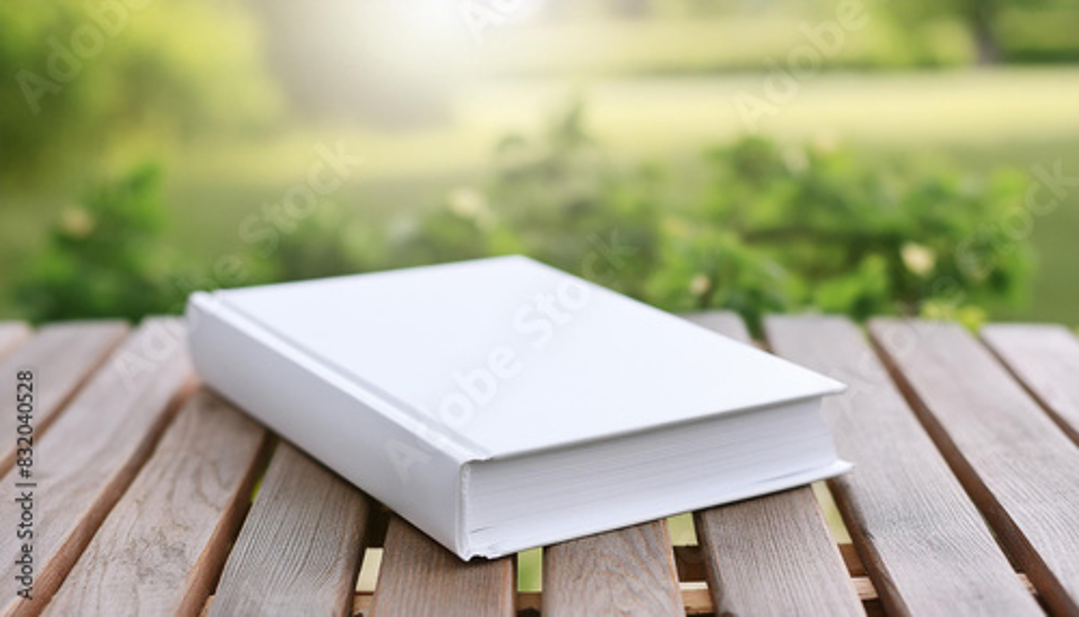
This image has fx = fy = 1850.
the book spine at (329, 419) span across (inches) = 1.1
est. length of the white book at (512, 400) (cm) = 22.6
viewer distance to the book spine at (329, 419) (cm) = 64.6
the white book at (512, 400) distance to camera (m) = 0.612
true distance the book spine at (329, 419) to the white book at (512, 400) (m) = 0.073
